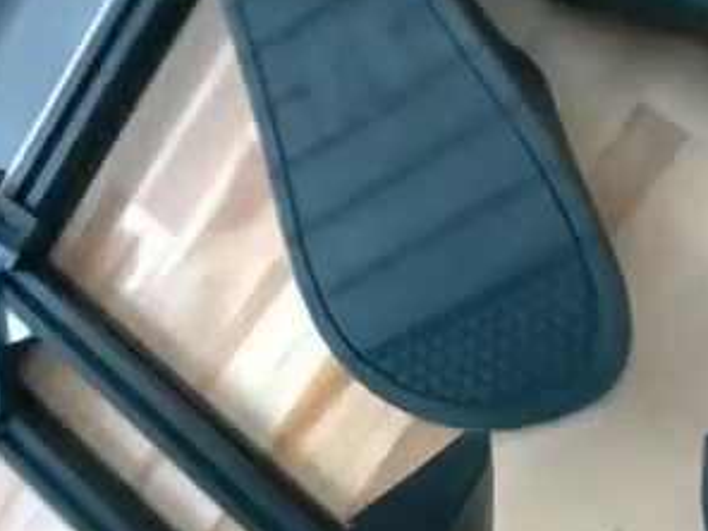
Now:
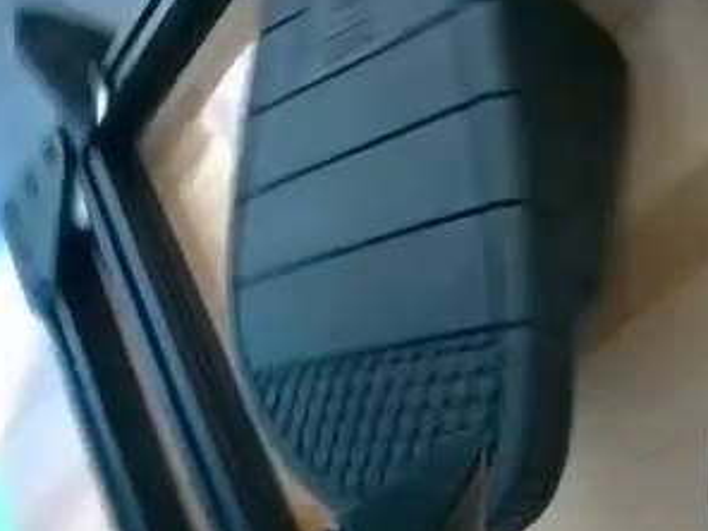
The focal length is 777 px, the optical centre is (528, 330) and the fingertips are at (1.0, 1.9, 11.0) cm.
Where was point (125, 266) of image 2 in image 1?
[92, 359]
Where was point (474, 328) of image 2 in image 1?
[558, 250]
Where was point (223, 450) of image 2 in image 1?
[256, 480]
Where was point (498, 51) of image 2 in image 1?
[507, 76]
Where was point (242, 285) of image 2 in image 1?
[328, 296]
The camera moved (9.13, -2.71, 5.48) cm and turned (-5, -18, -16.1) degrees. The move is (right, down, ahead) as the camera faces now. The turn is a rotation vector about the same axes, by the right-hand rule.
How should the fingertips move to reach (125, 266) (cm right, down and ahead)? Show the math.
Same point in image 1: (92, 359)
Lens distortion: small
Without the rotation = (92, 359) rotated by (5, 18, 16.1) degrees = (385, 215)
Disparity in x = 385 − 125 = 260 px
Pixels from centre = 385 − 528 = -143 px
Depth = (focal length × move right − pixels from centre × move ahead) ÷ disparity = (777 × 9.13 − (-143) × 5.48) ÷ 260 = (7094.01 − (-783.64)) ÷ 260 = 7877.65 ÷ 260 = 30.3 cm
Right of the camera = (x − centre x) × depth ÷ focal length = (125 − 528) × 30.3 ÷ 777 = -15.7 cm
Down from the camera = (y − centre y) × depth ÷ focal length = (266 − 330) × 30.3 ÷ 777 = -2.5 cm
From the fingertips = (right, down, depth) − fingertips = (-15.7, -2.5, 30.3) − (1.0, 1.9, 11.0) = (-16.7, -4.4, 19.3) cm
Between the fingers? no
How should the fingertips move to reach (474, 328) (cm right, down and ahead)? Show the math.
Same point in image 1: (558, 250)
Lens distortion: small
Without the rotation = (558, 250) rotated by (5, 18, 16.1) degrees = (847, 222)
Disparity in x = 847 − 474 = 373 px
Pixels from centre = 847 − 528 = 319 px
Depth = (focal length × move right − pixels from centre × move ahead) ÷ disparity = (777 × 9.13 − 319 × 5.48) ÷ 373 = (7094.01 − 1748.12) ÷ 373 = 5345.89 ÷ 373 = 14.3 cm
Right of the camera = (x − centre x) × depth ÷ focal length = (474 − 528) × 14.3 ÷ 777 = -1.0 cm
Down from the camera = (y − centre y) × depth ÷ focal length = (328 − 330) × 14.3 ÷ 777 = 0.0 cm
From the fingertips = (right, down, depth) − fingertips = (-1.0, 0.0, 14.3) − (1.0, 1.9, 11.0) = (-2.0, -1.9, 3.3) cm
Between the fingers? no
